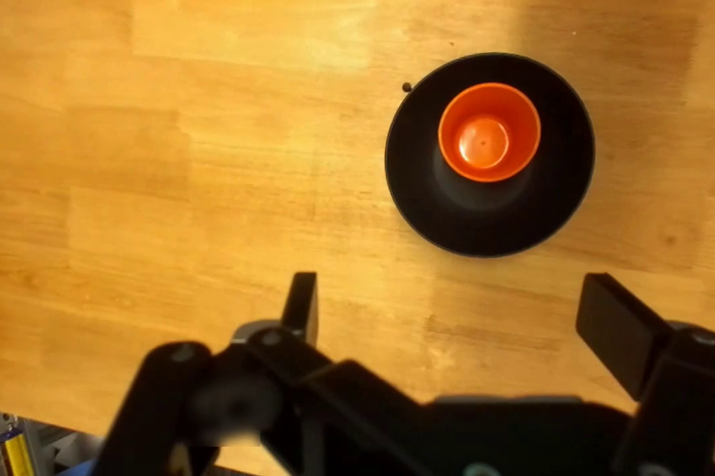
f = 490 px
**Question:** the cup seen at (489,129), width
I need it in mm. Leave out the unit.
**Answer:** 88

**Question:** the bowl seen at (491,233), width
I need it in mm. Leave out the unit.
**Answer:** 174

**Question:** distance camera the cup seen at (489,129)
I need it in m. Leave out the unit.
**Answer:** 0.461

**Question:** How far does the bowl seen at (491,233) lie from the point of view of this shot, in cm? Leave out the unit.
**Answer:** 46.0

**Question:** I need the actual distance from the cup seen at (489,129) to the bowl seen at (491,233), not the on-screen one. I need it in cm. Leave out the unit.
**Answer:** 9.8

